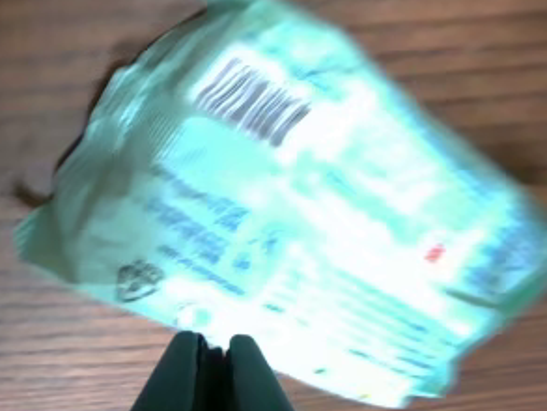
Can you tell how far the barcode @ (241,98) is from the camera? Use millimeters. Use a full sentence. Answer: The barcode @ (241,98) is at a depth of 122 mm.
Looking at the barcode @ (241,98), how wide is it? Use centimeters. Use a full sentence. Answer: To fit around the barcode @ (241,98), the fingers should spread 1.1 cm.
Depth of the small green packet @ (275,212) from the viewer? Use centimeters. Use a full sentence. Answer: The camera sees the small green packet @ (275,212) at a depth of 13.1 cm.
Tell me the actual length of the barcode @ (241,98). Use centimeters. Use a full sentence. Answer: The length of the barcode @ (241,98) is about 2.0 cm.
